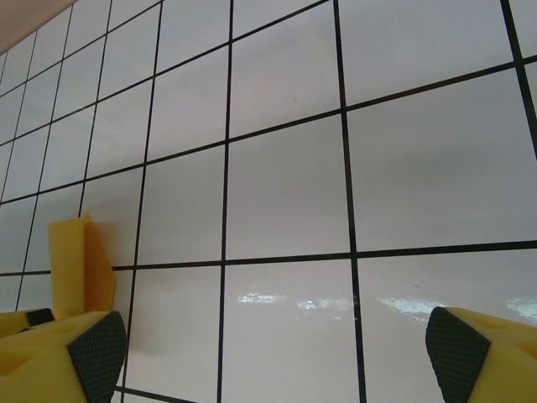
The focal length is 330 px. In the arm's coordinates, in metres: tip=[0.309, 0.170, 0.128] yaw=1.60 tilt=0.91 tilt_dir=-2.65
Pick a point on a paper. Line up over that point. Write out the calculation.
Paper: pixel (79, 267)
Where the gripper would land: (376, 319)
Offset right in the picture ~ -0.259 m
Offset up in the picture ~ 0.048 m
Picture right, in the arm's axes = (cos(yaw), sin(yaw)) = (cos(1.60), sin(1.60)) = (-0.029, 1.000)
Picture up, in the arm's axes = (-sin(yaw), cos(yaw)) = (-1.000, -0.029)
Move = offset right * picture right + offset up * picture up = -0.259 * (-0.029, 1.000) + 0.048 * (-1.000, -0.029) = (-0.040, -0.260) m
Target = tip + move = (0.309, 0.170) + (-0.040, -0.260) = (0.269, -0.090) m
Length of the move = sqrt((-0.040)**2 + (-0.260)**2) = 0.263 m
Lined up before the move (within 0.02 m)? 0.263 >= 0.02, so no
